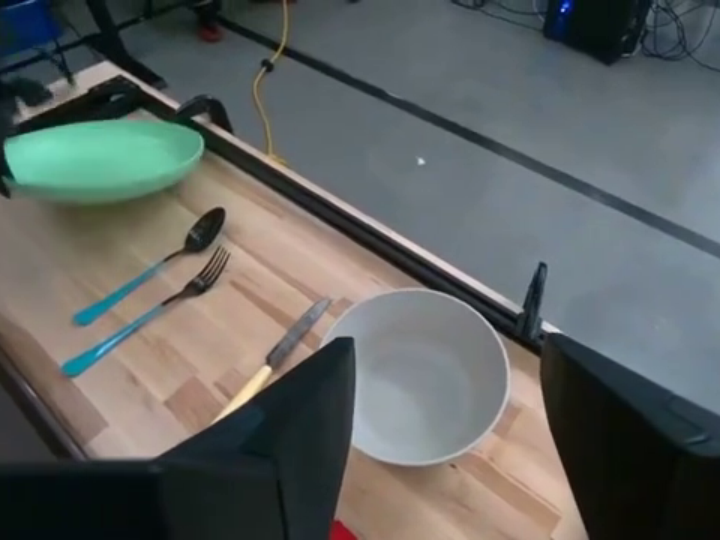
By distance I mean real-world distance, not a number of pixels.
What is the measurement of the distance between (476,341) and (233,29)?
9.485ft

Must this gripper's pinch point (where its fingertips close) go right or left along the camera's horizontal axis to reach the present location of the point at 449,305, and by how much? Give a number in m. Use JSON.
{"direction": "right", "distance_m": 0.066}

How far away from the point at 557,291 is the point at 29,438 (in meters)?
1.43

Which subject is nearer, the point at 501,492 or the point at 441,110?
the point at 501,492

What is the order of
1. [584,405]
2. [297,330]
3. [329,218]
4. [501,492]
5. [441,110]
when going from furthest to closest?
[441,110], [329,218], [297,330], [501,492], [584,405]

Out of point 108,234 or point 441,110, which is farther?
point 441,110

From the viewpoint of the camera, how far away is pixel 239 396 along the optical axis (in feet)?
1.55

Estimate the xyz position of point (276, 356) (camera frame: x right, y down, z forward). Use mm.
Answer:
(-83, 87, 498)

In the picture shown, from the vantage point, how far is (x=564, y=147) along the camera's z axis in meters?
1.98

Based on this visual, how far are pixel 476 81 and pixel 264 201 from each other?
2.01m

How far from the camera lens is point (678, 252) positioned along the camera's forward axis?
1593 mm

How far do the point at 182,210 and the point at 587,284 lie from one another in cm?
133.3

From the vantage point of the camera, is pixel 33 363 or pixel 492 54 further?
pixel 492 54

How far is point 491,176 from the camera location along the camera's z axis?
1.91 metres

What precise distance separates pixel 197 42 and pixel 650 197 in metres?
2.42

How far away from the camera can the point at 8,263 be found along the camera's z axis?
0.60 metres

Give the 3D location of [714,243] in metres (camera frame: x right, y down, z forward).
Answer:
(1.257, -0.093, 1.609)

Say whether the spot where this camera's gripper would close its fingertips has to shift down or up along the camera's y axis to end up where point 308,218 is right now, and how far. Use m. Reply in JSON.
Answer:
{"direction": "up", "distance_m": 0.084}

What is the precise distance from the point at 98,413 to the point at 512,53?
260.6 cm

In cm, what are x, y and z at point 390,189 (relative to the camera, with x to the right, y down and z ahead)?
(12.4, -31.3, 189.3)

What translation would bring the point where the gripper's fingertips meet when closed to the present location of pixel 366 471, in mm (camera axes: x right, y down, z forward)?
(-13, 157, 315)

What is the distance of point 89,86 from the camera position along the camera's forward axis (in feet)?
2.78

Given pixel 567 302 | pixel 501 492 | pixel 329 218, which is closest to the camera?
pixel 501 492

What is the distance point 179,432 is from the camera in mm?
457

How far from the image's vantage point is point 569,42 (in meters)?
2.50

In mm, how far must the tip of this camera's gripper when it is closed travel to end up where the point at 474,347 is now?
353

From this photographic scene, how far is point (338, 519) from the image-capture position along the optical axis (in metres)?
0.40
